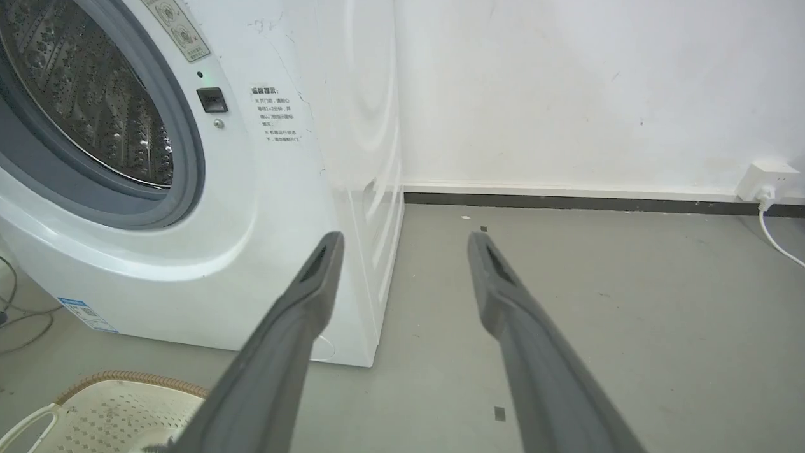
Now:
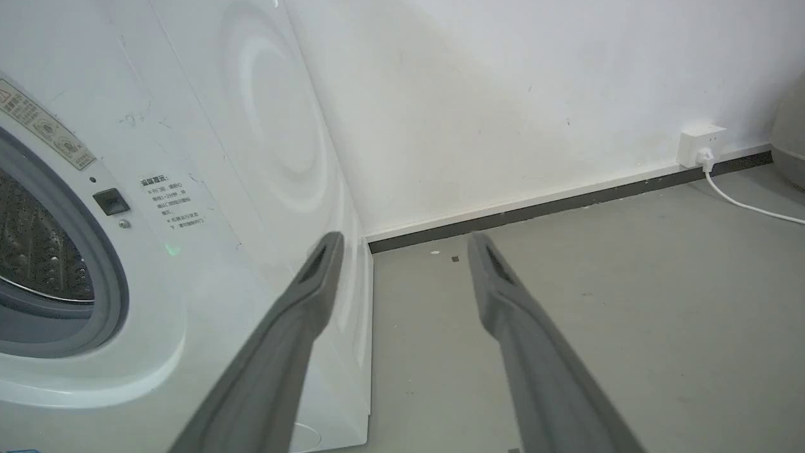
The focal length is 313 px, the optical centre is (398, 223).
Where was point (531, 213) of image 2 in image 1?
[571, 204]
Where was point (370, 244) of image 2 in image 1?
[406, 193]
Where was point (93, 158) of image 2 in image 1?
[206, 54]
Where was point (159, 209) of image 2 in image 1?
[261, 119]
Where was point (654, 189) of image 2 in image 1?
[702, 212]
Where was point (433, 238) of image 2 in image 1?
[467, 203]
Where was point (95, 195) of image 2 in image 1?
[199, 90]
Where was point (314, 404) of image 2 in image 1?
[339, 324]
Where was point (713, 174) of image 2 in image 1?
[766, 214]
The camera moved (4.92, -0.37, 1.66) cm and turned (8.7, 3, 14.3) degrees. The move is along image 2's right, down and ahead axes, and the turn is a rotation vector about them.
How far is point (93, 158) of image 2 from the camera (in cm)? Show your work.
In image 1: (206, 54)
Lens distortion: too large to triangulate
Depth by eye ≈ 24.6 cm
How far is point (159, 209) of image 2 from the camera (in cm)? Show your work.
In image 1: (261, 119)
Lens distortion: small
With the camera's turn undone = (261, 119) rotated by (-8.7, -3, -14.3) degrees = (230, 205)
Shift in x = 230 − 159 = 71 px
Pixels from centre = 230 − 398 = -168 px
Depth = (focal length × move right − pixels from centre × move ahead) ÷ shift = (313 × 4.92 − (-168) × 1.66) ÷ 71 = (1539.96 − (-278.88)) ÷ 71 = 1818.84 ÷ 71 = 25.6 cm
